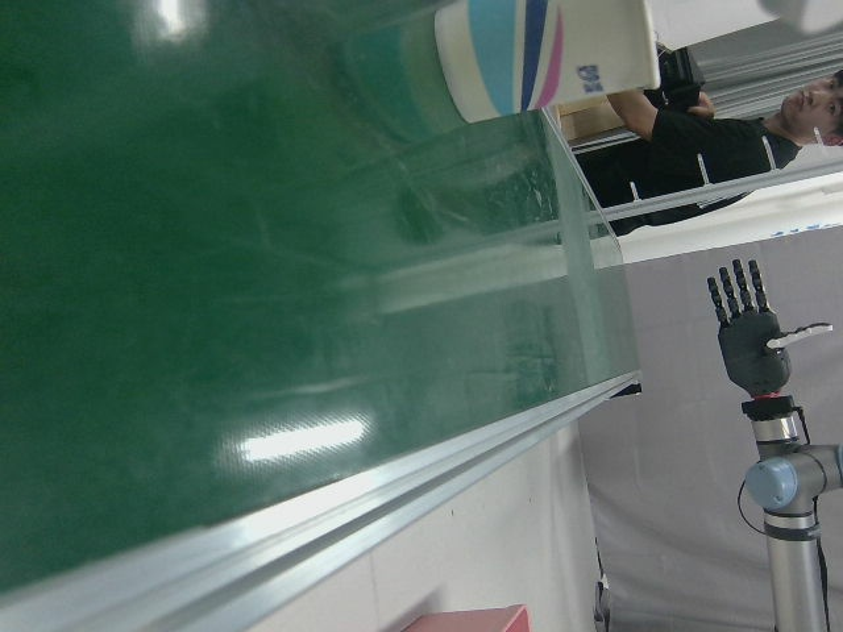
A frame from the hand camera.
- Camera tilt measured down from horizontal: 22 degrees
